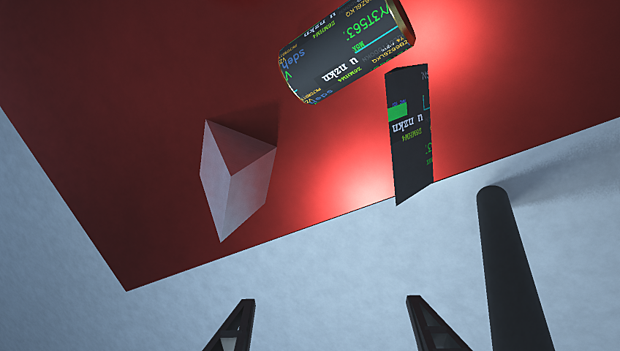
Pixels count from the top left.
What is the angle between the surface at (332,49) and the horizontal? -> 1°
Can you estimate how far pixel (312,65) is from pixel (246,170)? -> 0.135 meters
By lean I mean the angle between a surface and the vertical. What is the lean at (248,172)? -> 0°
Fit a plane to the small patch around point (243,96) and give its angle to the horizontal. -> 0°
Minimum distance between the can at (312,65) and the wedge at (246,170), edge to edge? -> 0.087 meters
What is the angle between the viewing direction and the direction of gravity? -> 30°
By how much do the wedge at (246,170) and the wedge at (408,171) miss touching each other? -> 0.155 meters
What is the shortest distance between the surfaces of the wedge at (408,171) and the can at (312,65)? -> 0.009 meters
